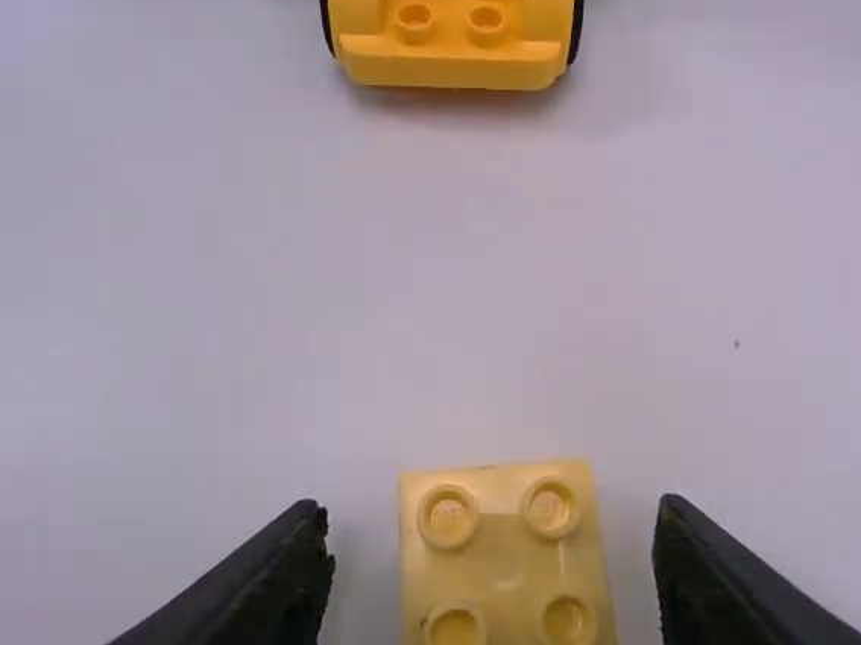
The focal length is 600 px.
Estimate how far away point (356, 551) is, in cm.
10.8
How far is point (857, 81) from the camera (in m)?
0.160
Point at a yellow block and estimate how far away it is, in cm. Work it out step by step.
Pixel: (504, 580)
Endpoints: (403, 570), (604, 565)
Apparent size = √((604 − 403)² + (570 − 565)²) = 201 px
Physical size ≈ 3.0 cm
Distance from the camera = focal length × physical size ÷ apparent size = 600 × 3.0 ÷ 201 = 9.0 cm
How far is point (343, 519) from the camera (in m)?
0.110
